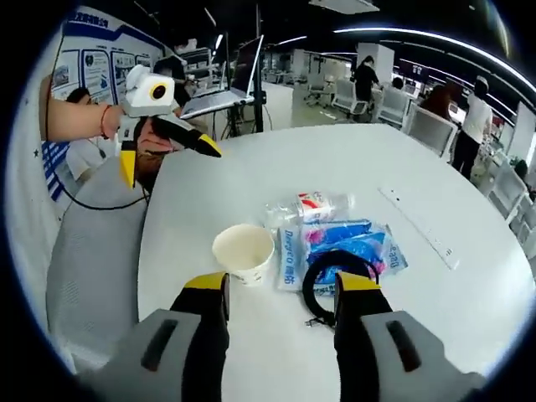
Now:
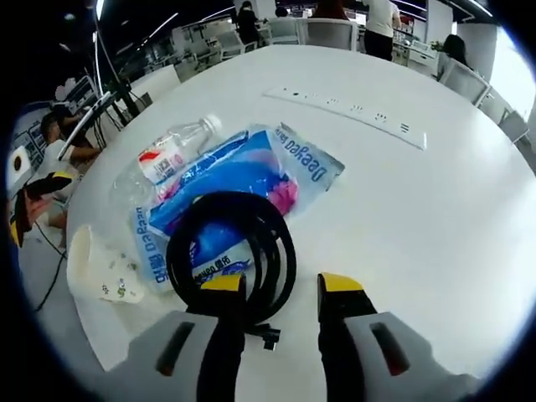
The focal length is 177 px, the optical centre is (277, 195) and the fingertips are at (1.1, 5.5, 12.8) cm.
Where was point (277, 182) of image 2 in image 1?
[376, 261]
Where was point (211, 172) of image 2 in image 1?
[348, 241]
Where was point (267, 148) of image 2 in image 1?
[380, 242]
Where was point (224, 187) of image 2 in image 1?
[350, 251]
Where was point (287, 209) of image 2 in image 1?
[375, 276]
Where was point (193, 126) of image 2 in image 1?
[340, 197]
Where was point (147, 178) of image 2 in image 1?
[301, 216]
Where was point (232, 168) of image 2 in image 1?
[359, 244]
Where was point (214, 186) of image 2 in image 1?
[345, 247]
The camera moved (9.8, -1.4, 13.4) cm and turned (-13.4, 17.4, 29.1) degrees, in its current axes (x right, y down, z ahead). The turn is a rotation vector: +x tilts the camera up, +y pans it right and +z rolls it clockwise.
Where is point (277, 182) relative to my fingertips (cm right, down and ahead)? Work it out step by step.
In image 1: (376, 261)
Lens distortion: too large to triangulate
Estimated depth ≈ 14.8 cm
Right of the camera = (x - centre x) × depth / focal length = (277 - 277) × 14.8 / 177 = 0.0 cm
Down from the camera = (y - centre y) × depth / focal length = (182 - 195) × 14.8 / 177 = -1.1 cm
From the fingertips = (right, down, depth) - fingertips = (0.0, -1.1, 14.8) - (1.1, 5.5, 12.8) = (-1.1, -6.6, 2.0) cm
Between the fingers? no
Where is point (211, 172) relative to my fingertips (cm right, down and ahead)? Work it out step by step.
In image 1: (348, 241)
Lens distortion: too large to triangulate
Estimated depth ≈ 14.2 cm
Right of the camera ≈ -5.7 cm
Down from the camera ≈ -1.9 cm
From the fingertips = (right, down, depth) - fingertips = (-5.7, -1.9, 14.2) - (1.1, 5.5, 12.8) = (-6.8, -7.4, 1.4) cm
Between the fingers? no
